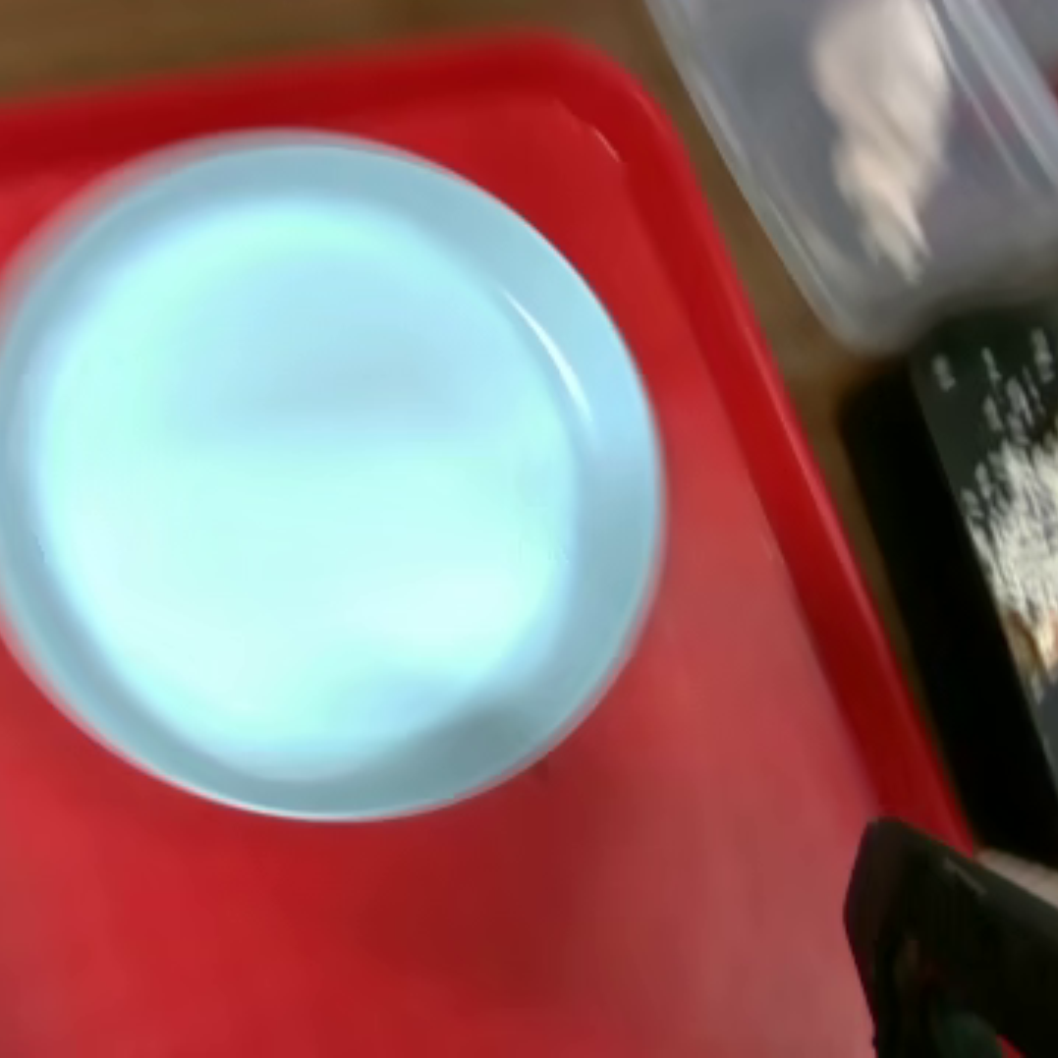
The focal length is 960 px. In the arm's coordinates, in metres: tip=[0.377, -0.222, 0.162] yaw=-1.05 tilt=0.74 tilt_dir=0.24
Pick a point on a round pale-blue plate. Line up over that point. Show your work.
Round pale-blue plate: at (319, 467)
Going straight down, the gripper lands at: (249, 813)
Gap right in the picture ≈ 0.016 m
Gap up in the picture ≈ 0.094 m
Picture right, in the arm's axes = (cos(yaw), sin(yaw)) = (cos(-1.05), sin(-1.05)) = (0.498, -0.867)
Picture up, in the arm's axes = (-sin(yaw), cos(yaw)) = (0.867, 0.498)
Move = gap right × picture right + gap up × picture up = 0.016 × (0.498, -0.867) + 0.094 × (0.867, 0.498) = (0.089, 0.033) m
Target = tip + move = (0.377, -0.222) + (0.089, 0.033) = (0.466, -0.189) m
Length of the move = √(0.089² + 0.033²) = 0.095 m
Already lined up (within 0.02 m)? 0.095 ≥ 0.02, so no
